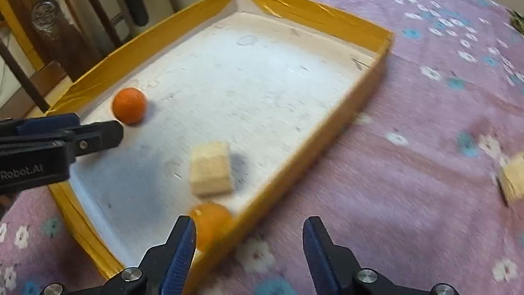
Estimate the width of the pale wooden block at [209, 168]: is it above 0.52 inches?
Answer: Yes
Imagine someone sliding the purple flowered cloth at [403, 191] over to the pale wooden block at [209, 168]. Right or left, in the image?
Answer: Left
